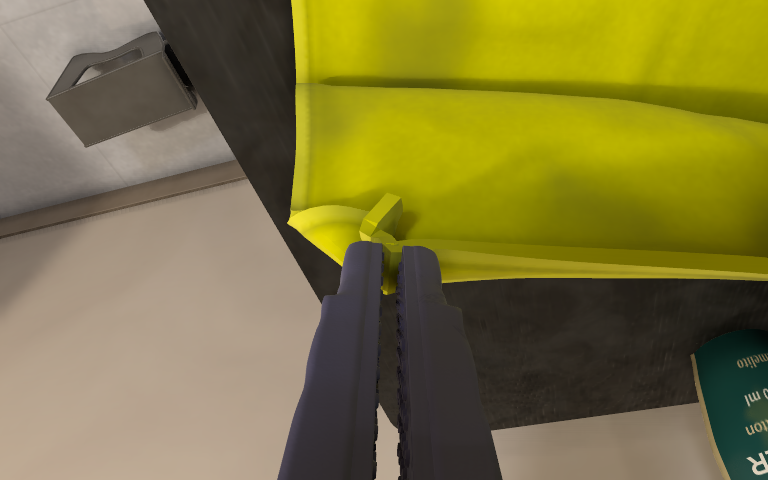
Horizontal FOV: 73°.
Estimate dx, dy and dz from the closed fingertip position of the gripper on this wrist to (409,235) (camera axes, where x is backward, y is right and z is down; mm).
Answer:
(-25, 7, -11)

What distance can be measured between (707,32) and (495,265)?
0.18 m

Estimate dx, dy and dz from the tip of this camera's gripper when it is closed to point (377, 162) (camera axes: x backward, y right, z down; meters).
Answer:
(-0.046, -0.005, -0.041)

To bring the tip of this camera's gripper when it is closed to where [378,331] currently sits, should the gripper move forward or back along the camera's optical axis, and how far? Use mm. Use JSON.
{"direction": "back", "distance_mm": 51}

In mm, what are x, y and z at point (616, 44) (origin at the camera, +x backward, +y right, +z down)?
(-258, 115, -97)

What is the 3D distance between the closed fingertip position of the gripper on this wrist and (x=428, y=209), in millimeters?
42

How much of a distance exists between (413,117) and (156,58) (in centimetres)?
84.3

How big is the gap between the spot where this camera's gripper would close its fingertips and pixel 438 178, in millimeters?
56

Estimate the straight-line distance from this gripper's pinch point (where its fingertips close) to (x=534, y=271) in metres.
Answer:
0.05

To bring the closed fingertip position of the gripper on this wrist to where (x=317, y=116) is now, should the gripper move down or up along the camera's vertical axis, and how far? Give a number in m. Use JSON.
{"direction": "up", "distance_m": 0.064}

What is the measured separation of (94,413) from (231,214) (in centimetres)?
42.9

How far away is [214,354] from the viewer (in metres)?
0.80

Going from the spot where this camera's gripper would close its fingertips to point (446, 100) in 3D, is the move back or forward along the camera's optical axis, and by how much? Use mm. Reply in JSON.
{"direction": "forward", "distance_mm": 70}

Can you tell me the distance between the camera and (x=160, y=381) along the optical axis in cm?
79.5

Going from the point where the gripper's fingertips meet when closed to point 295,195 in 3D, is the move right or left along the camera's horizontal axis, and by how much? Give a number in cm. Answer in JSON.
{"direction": "left", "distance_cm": 3.8}

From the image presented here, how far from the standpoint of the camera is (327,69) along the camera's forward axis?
265 mm

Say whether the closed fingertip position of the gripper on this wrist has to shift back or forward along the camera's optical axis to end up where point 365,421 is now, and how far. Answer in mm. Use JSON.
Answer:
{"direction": "back", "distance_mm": 78}

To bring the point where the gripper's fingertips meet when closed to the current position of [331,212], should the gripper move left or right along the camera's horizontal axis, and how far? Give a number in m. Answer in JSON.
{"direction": "left", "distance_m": 0.021}

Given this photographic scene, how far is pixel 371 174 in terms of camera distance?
0.21 m

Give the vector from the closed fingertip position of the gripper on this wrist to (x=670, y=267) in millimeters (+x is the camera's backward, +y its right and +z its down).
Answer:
(-2, 91, 0)
